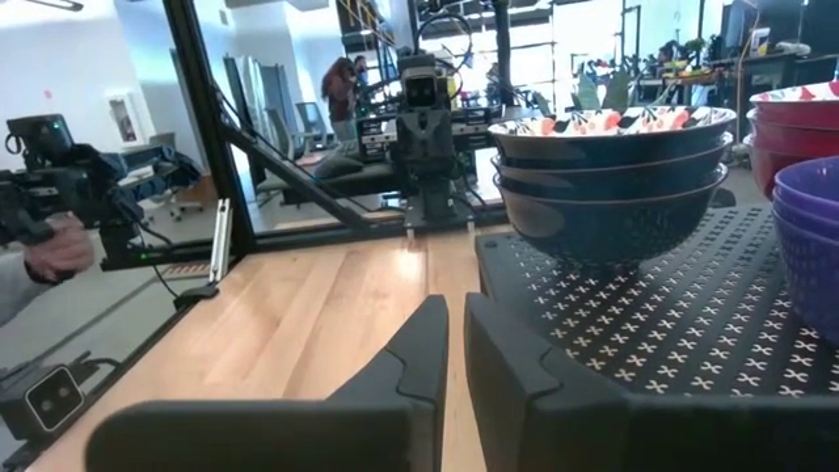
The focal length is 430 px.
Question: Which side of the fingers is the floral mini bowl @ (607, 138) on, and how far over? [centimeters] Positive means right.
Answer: 7.6

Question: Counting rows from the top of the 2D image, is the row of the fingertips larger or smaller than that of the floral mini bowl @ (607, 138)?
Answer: larger

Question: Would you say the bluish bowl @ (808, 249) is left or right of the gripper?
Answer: right

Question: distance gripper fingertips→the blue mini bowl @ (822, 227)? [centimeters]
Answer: 14.7

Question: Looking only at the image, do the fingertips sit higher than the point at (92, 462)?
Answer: yes

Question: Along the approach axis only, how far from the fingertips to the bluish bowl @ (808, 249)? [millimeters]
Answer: 56

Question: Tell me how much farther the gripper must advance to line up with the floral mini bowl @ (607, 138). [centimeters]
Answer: 10.0

